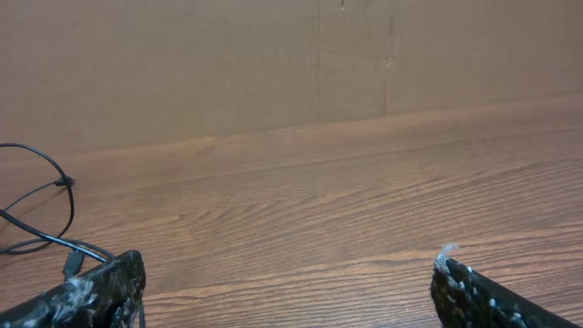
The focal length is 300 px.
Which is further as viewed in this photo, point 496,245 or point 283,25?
point 283,25

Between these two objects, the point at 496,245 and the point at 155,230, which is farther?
the point at 155,230

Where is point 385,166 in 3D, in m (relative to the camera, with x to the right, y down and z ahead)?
(0.147, 0.003, 0.465)

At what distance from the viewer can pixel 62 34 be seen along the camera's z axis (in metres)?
0.492

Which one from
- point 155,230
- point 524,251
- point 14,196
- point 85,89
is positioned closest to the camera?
point 524,251

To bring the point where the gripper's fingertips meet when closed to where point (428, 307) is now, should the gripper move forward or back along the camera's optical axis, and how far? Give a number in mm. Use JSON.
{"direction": "forward", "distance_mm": 163}

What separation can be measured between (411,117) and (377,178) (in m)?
0.260

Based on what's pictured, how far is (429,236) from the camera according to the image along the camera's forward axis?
33.0 centimetres

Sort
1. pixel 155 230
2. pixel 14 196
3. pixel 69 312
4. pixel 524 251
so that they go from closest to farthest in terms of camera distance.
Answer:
1. pixel 69 312
2. pixel 524 251
3. pixel 155 230
4. pixel 14 196

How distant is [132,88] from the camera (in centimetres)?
54.9

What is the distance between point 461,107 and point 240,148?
1.612 feet

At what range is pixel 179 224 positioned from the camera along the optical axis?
0.377 metres

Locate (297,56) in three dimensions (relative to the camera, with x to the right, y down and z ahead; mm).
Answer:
(10, -208, 567)

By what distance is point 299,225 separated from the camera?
1.183 ft

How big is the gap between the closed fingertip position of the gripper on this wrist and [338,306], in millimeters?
198

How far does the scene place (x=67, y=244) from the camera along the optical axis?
33.4cm

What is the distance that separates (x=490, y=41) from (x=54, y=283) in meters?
0.822

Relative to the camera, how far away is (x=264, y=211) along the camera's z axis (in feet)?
1.271

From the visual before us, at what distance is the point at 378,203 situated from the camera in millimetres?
387

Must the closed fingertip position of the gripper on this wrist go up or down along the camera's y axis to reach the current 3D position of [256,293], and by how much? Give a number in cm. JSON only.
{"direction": "down", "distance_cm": 9.0}

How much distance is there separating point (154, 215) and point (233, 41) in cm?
33.5

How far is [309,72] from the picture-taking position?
23.01 inches

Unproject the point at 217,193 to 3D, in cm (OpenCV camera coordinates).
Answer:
(-10.9, 4.2, 43.0)

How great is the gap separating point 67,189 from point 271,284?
0.387 meters

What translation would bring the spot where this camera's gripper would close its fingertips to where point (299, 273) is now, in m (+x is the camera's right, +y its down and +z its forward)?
(0.008, 0.077, 0.203)

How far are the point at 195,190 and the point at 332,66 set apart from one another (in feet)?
1.160

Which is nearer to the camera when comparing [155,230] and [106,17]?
[155,230]
